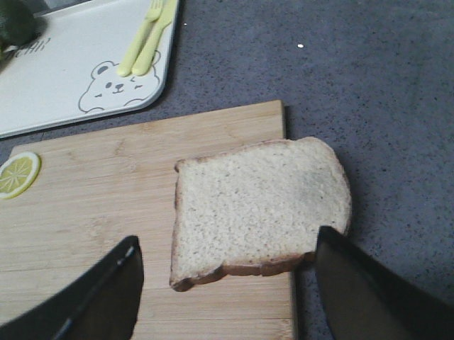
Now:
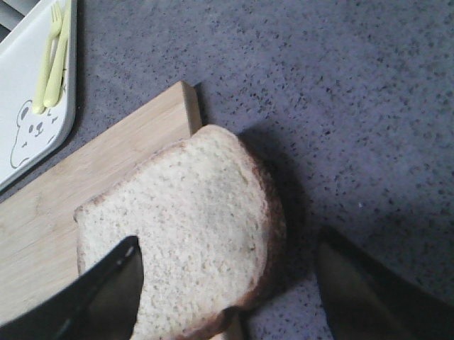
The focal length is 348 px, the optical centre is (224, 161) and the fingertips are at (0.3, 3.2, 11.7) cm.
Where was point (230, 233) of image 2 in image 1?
[318, 209]
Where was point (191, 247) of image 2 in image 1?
[285, 210]
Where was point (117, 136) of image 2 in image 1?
[213, 120]
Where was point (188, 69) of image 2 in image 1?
[279, 93]
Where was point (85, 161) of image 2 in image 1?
[177, 128]
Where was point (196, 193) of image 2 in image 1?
[294, 177]
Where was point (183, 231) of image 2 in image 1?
[279, 199]
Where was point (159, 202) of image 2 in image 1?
[260, 175]
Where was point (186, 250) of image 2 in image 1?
[280, 211]
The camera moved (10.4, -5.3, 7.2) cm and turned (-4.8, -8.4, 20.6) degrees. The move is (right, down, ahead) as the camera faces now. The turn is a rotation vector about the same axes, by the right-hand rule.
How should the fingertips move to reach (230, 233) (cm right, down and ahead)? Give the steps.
In image 1: (318, 209)
Lens distortion: small
With the camera's turn undone = (318, 209) rotated by (4.8, 8.4, -20.6) degrees = (380, 135)
Shift in x = 380 − 230 = 150 px
Pixels from centre = 380 − 224 = 156 px
Depth = (focal length × move right − pixels from centre × move ahead) / shift = (348 × 10.4 − 156 × 7.2) / 150 = (3619.2 − 1123.2) / 150 = 2496 / 150 = 16.6 cm
Right of the camera = (x − centre x) × depth / focal length = (230 − 224) × 16.6 / 348 = 0.3 cm
Down from the camera = (y − centre y) × depth / focal length = (233 − 161) × 16.6 / 348 = 3.4 cm
Offset = (right, down, depth) − fingertips = (0.3, 3.4, 16.6) − (0.3, 3.2, 11.7) = (0.0, 0.2, 4.9) cm
Between the fingers? no
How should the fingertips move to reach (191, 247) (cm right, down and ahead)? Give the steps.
In image 1: (285, 210)
Lens distortion: small
With the camera's turn undone = (285, 210) rotated by (4.8, 8.4, -20.6) degrees = (347, 148)
Shift in x = 347 − 191 = 156 px
Pixels from centre = 347 − 224 = 123 px
Depth = (focal length × move right − pixels from centre × move ahead) / shift = (348 × 10.4 − 123 × 7.2) / 156 = (3619.2 − 885.6) / 156 = 2733.6 / 156 = 17.5 cm
Right of the camera = (x − centre x) × depth / focal length = (191 − 224) × 17.5 / 348 = -1.7 cm
Down from the camera = (y − centre y) × depth / focal length = (247 − 161) × 17.5 / 348 = 4.3 cm
Offset = (right, down, depth) − fingertips = (-1.7, 4.3, 17.5) − (0.3, 3.2, 11.7) = (-2.0, 1.1, 5.8) cm
Between the fingers? no
